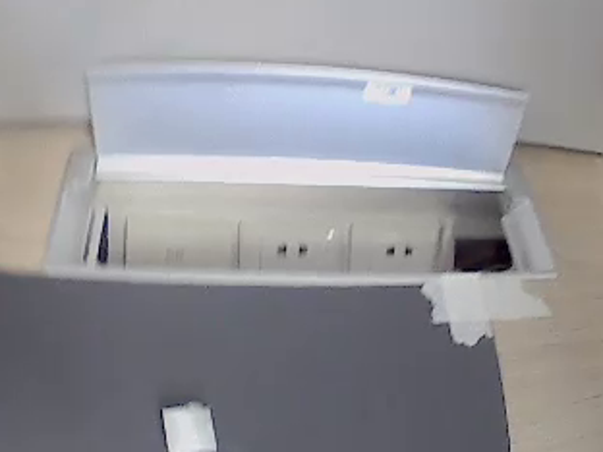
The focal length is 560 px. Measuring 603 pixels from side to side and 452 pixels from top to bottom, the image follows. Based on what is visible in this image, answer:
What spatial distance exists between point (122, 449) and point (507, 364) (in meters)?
0.229

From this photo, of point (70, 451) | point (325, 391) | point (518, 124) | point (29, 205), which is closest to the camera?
point (70, 451)

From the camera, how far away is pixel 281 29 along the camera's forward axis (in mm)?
327

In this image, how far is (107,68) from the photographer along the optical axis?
32.9 centimetres

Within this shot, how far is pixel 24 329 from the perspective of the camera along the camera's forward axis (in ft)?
0.906

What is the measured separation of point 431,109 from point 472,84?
3.8cm

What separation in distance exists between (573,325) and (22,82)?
430 mm

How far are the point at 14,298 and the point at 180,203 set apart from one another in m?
0.165

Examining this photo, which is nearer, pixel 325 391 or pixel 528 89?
pixel 325 391

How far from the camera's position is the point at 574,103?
38.6cm

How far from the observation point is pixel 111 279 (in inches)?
12.15

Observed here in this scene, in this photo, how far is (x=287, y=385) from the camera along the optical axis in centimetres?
28.3

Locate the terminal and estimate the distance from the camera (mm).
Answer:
(188, 429), 250 mm

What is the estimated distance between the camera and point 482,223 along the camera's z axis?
1.314 feet

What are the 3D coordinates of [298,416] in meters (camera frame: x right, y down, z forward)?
(0.000, 0.100, 0.272)

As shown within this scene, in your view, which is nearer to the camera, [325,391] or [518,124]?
[325,391]

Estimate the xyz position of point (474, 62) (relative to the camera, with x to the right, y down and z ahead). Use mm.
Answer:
(125, -114, 354)

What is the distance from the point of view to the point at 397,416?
0.277m
